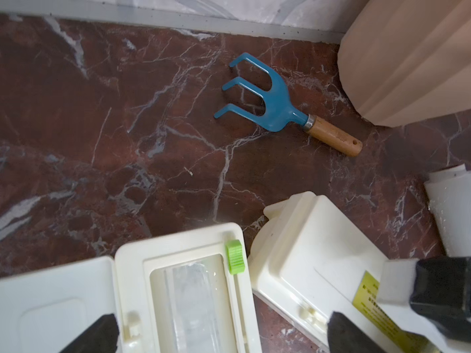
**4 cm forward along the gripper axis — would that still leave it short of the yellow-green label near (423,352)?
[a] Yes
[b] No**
a

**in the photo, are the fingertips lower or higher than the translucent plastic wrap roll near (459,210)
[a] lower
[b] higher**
a

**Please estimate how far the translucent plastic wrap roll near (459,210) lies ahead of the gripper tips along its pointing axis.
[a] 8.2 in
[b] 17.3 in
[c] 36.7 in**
a

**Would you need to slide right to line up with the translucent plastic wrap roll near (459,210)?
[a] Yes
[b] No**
a

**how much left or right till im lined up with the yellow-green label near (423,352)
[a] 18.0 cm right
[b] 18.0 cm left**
a

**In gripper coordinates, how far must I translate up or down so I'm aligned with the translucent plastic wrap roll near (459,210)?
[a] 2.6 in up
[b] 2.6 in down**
b

